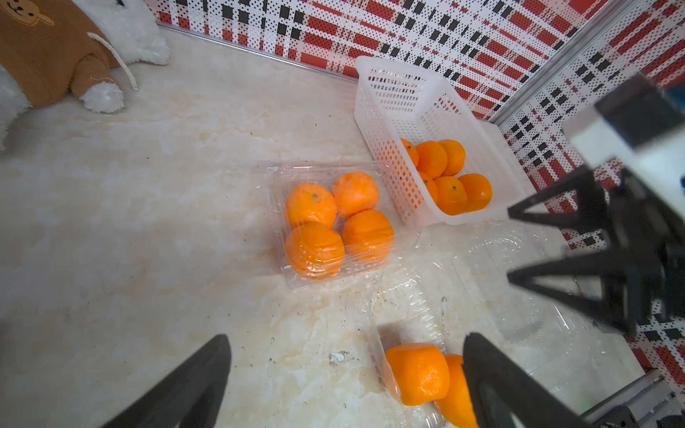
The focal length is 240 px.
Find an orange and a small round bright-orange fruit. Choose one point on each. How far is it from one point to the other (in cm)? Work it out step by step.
Orange: at (417, 361), depth ≈ 26.4 cm
Small round bright-orange fruit: at (355, 188), depth ≈ 35.0 cm
Gap in the image plane ≈ 19.7 cm
Depth gap = 35.0 - 26.4 = 8.6 cm
Distance = sqrt(gap in the image plane^2 + depth gap^2) = sqrt(19.7^2 + 8.6^2) = 21.5 cm
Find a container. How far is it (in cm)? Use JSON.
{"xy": [289, 176], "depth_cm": 39.3}
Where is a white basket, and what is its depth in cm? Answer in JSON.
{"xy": [407, 104], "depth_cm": 59.5}
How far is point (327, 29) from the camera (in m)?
0.552
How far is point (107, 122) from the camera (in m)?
0.319
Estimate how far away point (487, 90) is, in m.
0.768
